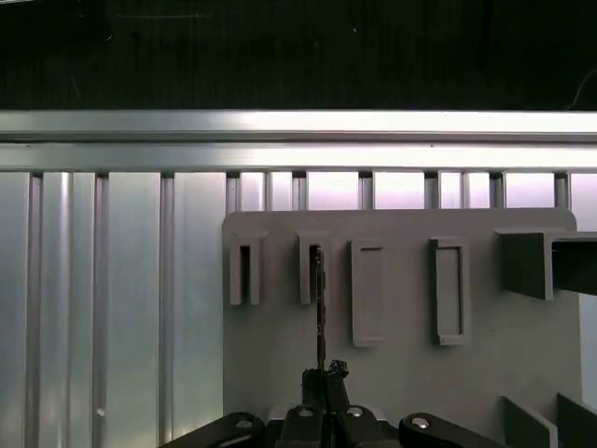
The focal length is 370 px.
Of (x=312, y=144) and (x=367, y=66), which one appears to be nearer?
(x=312, y=144)

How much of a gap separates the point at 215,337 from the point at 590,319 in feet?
0.733

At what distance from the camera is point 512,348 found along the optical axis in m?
0.212

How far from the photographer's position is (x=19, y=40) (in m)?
1.004

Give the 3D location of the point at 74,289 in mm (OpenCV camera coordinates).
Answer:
(-133, 36, 218)

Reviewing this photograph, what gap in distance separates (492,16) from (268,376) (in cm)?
119.3

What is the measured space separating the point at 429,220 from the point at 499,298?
61 mm

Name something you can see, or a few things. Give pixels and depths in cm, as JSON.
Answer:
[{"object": "grey fixture plate", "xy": [401, 374], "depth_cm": 21.2}]

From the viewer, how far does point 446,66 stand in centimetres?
100.8

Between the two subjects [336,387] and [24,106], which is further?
[24,106]

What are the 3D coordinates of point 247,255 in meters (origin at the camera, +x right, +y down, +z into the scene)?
(-0.026, 0.014, 0.197)

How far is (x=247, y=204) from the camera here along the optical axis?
0.220 meters

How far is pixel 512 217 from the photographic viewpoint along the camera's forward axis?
21.5 centimetres

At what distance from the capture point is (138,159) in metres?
0.220

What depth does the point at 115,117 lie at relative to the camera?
8.63 inches

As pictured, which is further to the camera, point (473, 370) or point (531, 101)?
point (531, 101)

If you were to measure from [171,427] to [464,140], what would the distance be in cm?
24.6

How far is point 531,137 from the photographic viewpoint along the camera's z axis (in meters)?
0.223
